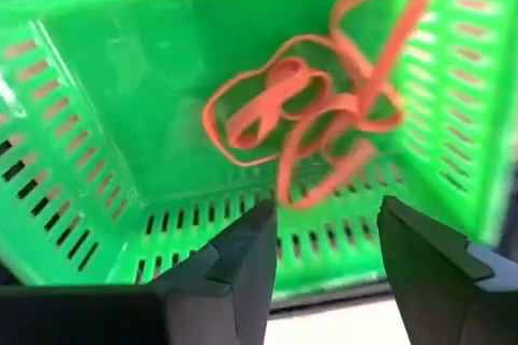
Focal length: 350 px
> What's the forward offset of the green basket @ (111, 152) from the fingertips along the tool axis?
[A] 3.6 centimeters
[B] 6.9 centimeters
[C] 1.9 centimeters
[A] 3.6 centimeters
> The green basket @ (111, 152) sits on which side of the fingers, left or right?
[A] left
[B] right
[A] left
